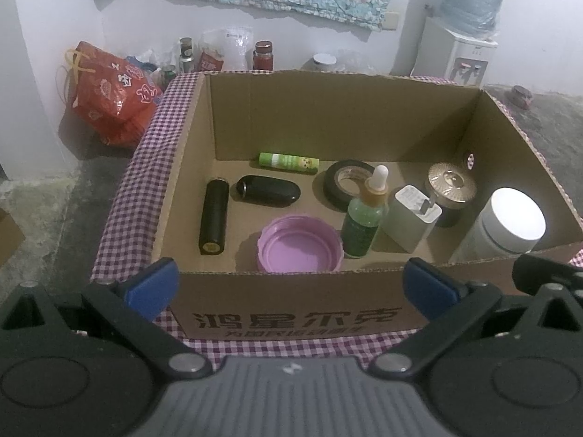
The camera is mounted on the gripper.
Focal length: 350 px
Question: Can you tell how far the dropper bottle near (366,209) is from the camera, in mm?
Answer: 306 millimetres

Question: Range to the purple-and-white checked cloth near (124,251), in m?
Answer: 0.311 metres

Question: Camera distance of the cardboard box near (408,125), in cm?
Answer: 40.1 centimetres

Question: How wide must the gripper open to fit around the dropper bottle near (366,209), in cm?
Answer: 3.4 centimetres

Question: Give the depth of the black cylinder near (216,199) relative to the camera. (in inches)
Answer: 14.7 inches

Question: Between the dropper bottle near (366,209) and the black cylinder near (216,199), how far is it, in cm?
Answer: 16.2 centimetres

